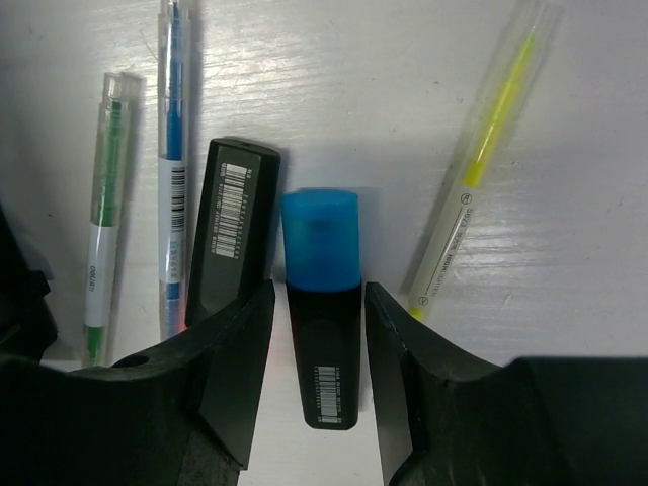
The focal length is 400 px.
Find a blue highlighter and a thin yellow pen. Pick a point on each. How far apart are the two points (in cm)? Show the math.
Blue highlighter: pixel (321, 295), depth ≈ 13.5 cm
Thin yellow pen: pixel (486, 153), depth ≈ 12.8 cm
Difference in the image plane ≈ 7.1 cm
Depth difference = 13.5 − 12.8 = 0.7 cm
Distance = √(difference in the image plane² + depth difference²) = √(7.1² + 0.7²) = 7.1 cm
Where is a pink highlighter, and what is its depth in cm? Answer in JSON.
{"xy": [236, 228], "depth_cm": 13.5}
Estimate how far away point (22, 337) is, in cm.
15.4
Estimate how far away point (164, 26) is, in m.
0.122
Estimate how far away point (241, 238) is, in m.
0.136
